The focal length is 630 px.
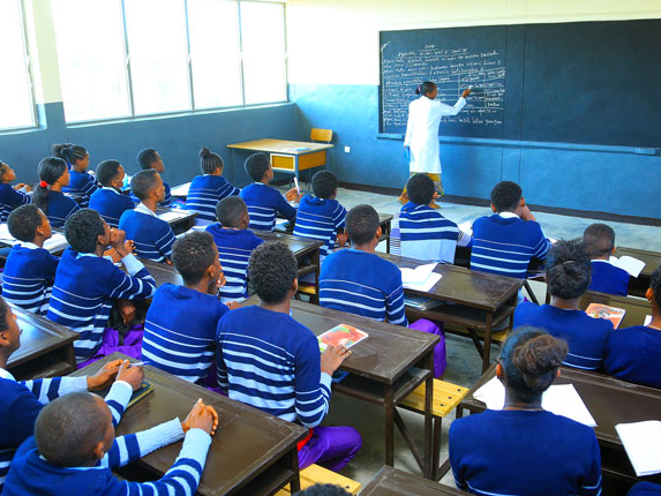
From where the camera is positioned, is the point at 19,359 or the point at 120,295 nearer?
the point at 19,359

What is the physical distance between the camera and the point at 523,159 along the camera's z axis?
7.44 meters

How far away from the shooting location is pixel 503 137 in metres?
7.52

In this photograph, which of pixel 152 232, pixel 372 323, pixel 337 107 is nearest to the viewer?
pixel 372 323

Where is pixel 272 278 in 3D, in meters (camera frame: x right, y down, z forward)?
(-0.20, 0.11, 2.19)

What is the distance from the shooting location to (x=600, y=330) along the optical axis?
7.65 feet

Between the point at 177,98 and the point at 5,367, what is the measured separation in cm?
641

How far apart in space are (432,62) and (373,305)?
5.64m

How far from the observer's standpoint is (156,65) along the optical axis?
7759 mm

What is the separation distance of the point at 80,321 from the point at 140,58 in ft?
17.8

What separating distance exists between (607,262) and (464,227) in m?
1.27

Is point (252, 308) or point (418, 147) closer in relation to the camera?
point (252, 308)

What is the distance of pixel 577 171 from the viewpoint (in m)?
7.12

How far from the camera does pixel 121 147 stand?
7.30m

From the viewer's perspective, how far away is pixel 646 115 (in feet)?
21.5

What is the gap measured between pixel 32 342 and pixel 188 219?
7.88ft

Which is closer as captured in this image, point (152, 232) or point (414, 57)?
point (152, 232)

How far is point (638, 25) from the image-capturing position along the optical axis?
638 centimetres

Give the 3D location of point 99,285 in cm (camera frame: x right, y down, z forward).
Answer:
(-104, 17, 289)

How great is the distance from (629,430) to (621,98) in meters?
5.63

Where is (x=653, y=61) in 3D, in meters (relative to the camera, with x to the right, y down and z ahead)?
(3.30, -1.91, 6.38)

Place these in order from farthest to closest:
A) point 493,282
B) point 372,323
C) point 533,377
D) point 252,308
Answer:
point 493,282 → point 372,323 → point 252,308 → point 533,377

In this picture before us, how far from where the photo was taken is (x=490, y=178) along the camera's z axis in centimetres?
774
